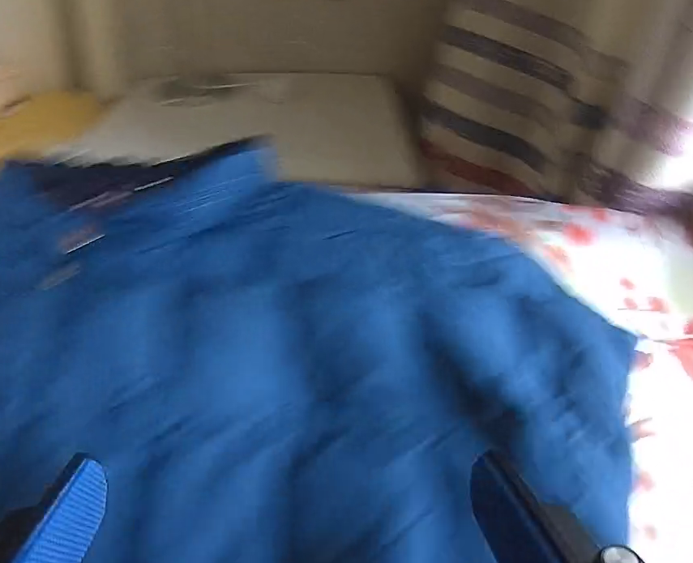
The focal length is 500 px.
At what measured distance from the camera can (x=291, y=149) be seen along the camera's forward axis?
2.281ft

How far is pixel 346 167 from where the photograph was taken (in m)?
0.669

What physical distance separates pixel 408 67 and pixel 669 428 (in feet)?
2.921

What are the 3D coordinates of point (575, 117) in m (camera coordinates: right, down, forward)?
(0.263, -0.189, 0.507)

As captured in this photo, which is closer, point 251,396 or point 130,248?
point 251,396

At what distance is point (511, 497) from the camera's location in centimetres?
8.9

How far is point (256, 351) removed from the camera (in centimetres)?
20.4

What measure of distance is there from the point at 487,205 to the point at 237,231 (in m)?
0.184

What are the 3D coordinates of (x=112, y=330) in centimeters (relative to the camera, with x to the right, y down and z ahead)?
(-10.7, 2.2, 21.1)

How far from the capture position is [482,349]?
0.201 meters

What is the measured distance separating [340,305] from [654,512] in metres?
0.182

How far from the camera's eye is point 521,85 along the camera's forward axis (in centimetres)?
62.9

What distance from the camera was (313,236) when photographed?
26.3 centimetres

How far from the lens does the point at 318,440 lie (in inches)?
6.73

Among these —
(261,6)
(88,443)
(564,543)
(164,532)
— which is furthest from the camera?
(261,6)

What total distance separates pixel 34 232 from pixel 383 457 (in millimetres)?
237

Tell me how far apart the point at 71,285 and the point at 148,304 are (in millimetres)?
49

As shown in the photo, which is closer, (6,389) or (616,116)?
(6,389)

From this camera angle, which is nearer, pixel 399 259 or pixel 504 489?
pixel 504 489

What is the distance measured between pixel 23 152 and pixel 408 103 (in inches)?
27.40

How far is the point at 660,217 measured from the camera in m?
0.346

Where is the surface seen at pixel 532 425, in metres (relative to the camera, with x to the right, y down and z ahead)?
(0.069, 0.051, 0.168)

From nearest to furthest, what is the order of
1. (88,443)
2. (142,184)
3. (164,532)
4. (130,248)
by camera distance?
(164,532)
(88,443)
(130,248)
(142,184)
